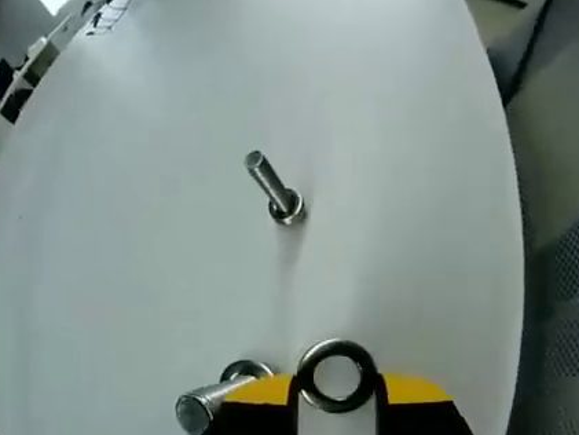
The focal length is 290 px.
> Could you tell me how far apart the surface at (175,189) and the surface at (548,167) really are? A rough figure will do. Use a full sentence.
The distance of the surface at (175,189) from the surface at (548,167) is about 11 in.
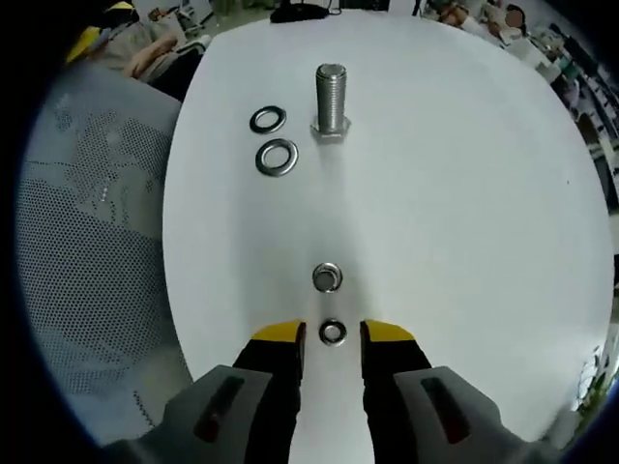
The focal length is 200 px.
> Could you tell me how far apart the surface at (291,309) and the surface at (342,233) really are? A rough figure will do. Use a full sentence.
The distance of the surface at (291,309) from the surface at (342,233) is about 3 in.
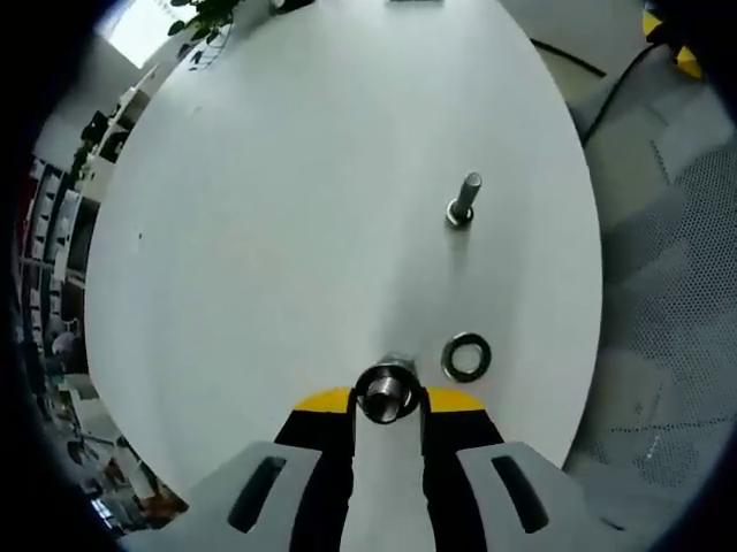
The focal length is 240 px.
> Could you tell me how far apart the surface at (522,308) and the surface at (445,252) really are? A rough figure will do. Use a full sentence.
The distance of the surface at (522,308) from the surface at (445,252) is about 3 in.
